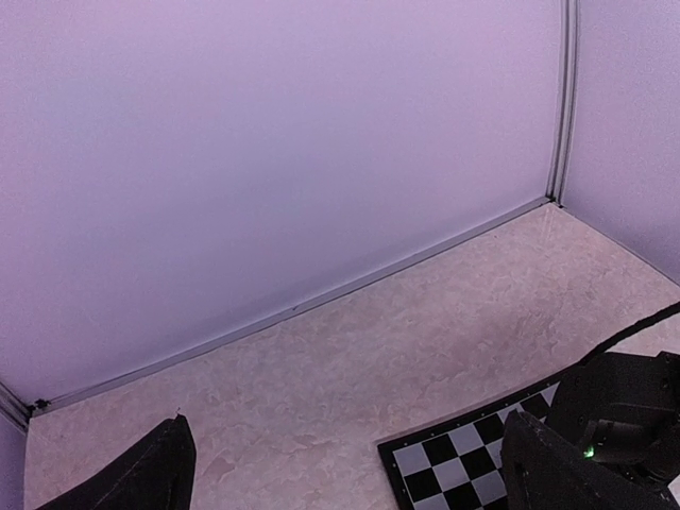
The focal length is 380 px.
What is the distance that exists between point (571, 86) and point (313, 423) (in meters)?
0.776

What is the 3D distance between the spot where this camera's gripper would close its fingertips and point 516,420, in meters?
0.047

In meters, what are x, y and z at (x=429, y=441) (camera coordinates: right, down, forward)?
(0.097, 0.203, 0.369)

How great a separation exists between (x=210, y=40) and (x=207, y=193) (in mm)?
194

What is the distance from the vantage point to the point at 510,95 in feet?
1.942

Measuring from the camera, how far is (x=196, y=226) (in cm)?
47.8

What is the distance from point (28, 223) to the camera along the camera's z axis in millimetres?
361

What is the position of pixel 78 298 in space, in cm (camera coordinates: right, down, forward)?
(-37.4, 6.0, 44.2)

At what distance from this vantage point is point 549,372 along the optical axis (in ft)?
1.392

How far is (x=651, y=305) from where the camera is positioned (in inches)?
18.39

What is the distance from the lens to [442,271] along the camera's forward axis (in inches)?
24.03

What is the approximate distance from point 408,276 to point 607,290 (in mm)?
345

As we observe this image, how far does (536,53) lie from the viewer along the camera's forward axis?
566 mm

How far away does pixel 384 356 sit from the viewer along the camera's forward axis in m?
0.493

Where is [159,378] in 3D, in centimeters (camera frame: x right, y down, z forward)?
(-27.3, 18.5, 50.0)

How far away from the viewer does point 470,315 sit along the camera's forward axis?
0.528 m

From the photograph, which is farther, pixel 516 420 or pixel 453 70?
pixel 453 70

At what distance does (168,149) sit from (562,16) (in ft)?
2.421

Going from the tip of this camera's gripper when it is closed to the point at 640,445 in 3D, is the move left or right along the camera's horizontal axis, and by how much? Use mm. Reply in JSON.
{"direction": "right", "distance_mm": 162}

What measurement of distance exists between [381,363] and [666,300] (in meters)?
0.503

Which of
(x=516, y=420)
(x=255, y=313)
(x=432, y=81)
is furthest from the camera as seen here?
(x=255, y=313)

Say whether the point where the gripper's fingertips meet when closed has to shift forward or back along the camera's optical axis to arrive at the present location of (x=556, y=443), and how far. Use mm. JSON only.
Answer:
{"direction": "back", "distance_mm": 24}

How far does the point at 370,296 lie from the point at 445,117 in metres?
0.313

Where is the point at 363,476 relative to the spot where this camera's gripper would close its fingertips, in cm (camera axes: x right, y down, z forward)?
(2.3, 19.0, 26.7)

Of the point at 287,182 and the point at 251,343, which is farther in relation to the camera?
the point at 251,343

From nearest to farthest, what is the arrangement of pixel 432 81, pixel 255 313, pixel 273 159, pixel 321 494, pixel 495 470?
pixel 495 470 → pixel 321 494 → pixel 273 159 → pixel 432 81 → pixel 255 313

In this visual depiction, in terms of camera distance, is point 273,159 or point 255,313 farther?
point 255,313
